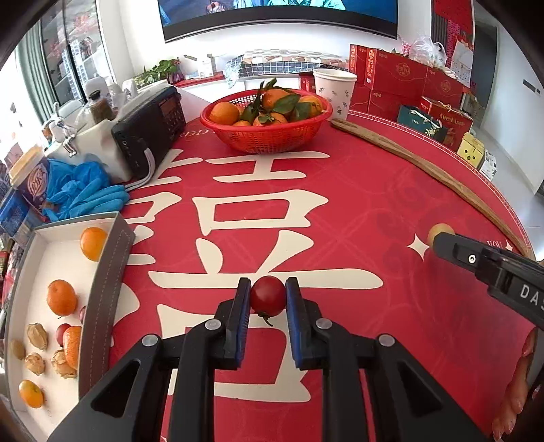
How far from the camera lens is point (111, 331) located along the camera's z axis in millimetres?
122

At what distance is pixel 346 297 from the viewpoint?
5.31 inches

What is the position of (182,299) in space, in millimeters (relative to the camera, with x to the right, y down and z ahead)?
(-63, 50, 142)

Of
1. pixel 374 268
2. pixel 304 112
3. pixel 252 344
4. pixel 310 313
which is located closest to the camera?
pixel 310 313

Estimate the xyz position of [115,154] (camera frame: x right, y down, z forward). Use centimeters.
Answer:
(-19.1, -9.8, 19.9)

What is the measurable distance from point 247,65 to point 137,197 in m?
1.338

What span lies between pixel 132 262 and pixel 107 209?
0.085 m

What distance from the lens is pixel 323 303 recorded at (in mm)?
134

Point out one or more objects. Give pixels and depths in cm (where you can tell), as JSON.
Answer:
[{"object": "noodle tub", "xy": [31, 177]}, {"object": "white box", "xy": [41, 279]}, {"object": "black radio", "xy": [150, 133], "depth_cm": 21.6}, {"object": "red cherry tomato", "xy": [268, 296], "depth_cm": 10.5}]

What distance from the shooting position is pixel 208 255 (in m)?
0.164

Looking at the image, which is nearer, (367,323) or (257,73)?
(367,323)

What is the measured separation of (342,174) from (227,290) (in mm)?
168

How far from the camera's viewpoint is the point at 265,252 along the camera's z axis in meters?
0.163

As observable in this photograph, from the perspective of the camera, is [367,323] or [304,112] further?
[304,112]

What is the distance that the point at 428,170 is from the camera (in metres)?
0.208

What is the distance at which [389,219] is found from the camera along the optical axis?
0.567 feet

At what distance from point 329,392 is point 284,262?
0.114 meters

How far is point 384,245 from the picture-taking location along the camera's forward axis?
0.514ft
